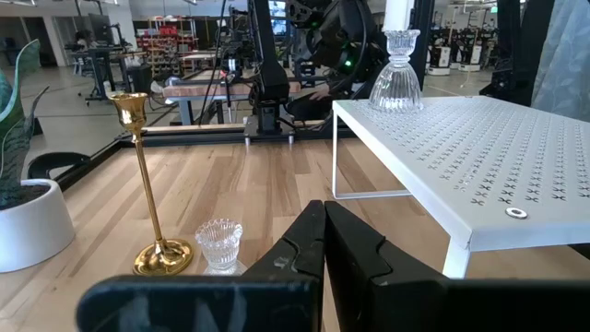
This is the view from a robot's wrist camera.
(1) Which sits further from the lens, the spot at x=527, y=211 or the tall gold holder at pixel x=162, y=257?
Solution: The tall gold holder at pixel x=162, y=257 lies farther out.
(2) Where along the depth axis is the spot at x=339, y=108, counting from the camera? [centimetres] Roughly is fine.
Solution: Looks like 39 cm.
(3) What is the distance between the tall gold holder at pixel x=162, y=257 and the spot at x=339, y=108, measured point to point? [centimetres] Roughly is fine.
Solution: ~28 cm
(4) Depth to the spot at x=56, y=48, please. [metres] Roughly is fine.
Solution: Estimated at 3.52 m.
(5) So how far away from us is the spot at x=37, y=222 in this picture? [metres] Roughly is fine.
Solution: Roughly 0.35 m.
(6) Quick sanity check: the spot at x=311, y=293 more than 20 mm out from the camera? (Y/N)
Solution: Y
